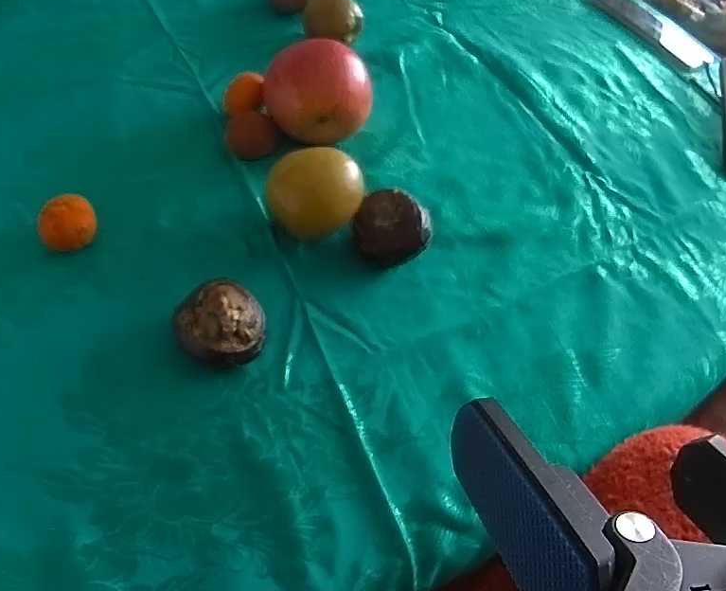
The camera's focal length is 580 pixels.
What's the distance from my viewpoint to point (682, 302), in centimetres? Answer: It's 32.8 cm away.
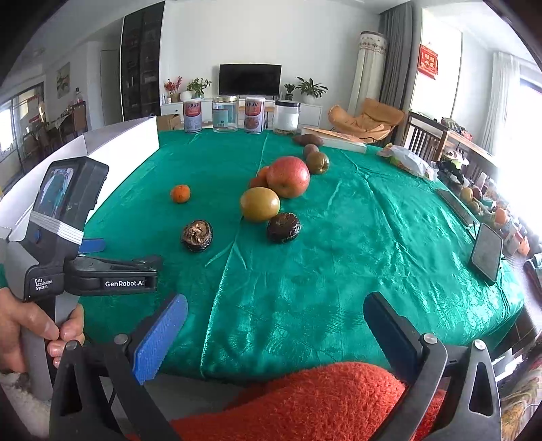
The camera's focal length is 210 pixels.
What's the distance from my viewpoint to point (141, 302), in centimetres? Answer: It's 17.1 cm away.
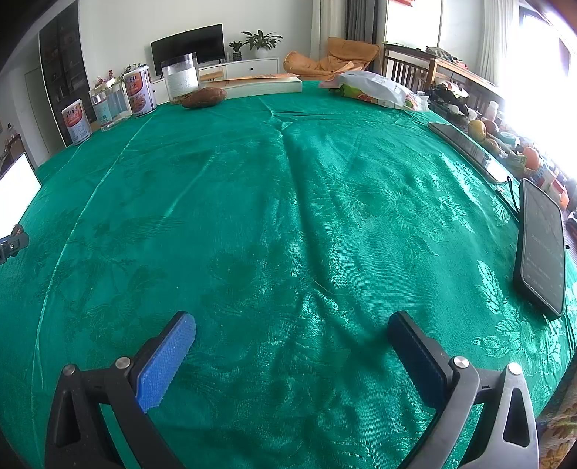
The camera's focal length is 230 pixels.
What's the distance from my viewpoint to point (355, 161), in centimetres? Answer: It's 20.6 cm away.
